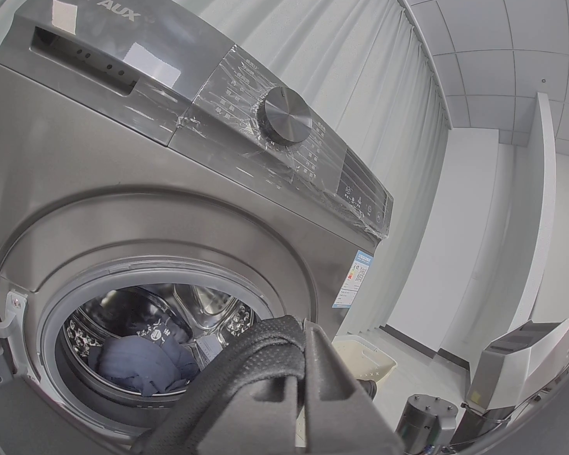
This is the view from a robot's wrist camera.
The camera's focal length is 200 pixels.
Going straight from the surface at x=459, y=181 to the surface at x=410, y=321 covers 1.8 meters.
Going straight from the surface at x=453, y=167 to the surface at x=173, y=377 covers 3.2 meters.
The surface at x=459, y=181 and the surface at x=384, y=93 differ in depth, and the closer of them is the surface at x=384, y=93.
